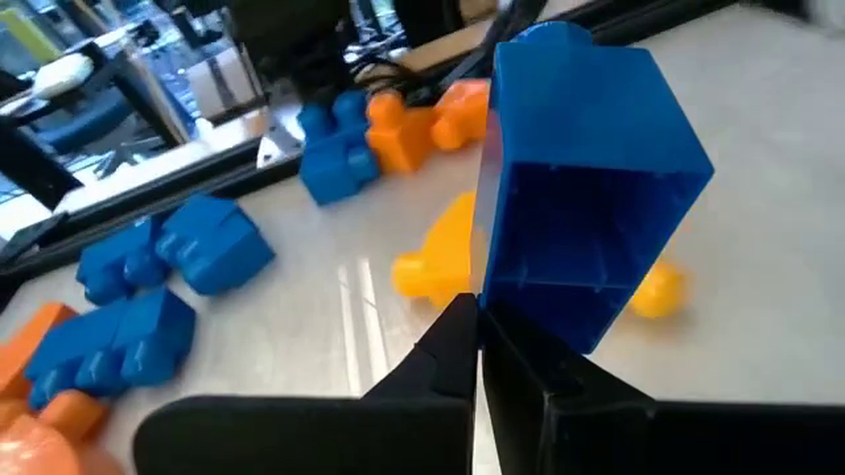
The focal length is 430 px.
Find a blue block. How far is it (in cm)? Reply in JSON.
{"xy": [594, 151], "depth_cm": 7.0}
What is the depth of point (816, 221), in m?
0.207
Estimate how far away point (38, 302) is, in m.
0.378
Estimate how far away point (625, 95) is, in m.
0.079
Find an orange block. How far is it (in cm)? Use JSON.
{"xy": [400, 143], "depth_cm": 31.9}
